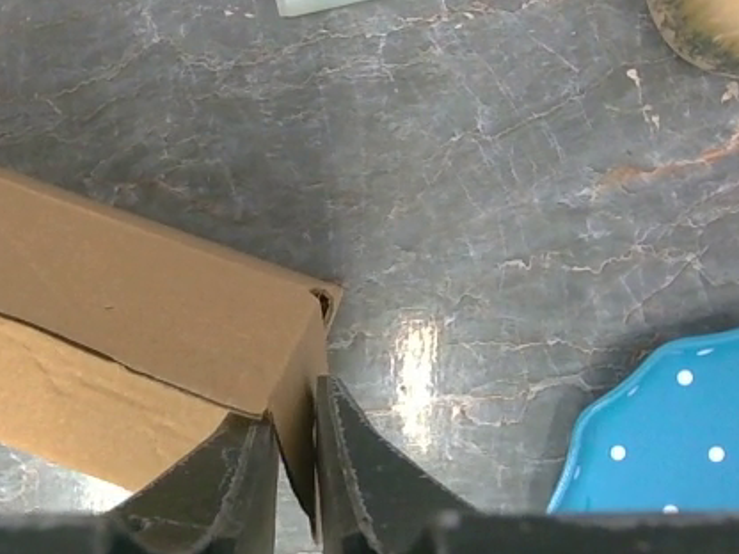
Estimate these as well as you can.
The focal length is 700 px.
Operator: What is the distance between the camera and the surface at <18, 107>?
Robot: about 34.3 centimeters
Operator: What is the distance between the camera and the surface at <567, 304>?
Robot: about 35.3 centimeters
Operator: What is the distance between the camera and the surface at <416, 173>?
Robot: about 35.0 centimeters
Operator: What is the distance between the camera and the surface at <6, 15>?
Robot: about 34.2 centimeters
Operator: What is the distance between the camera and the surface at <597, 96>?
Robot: about 35.4 centimeters
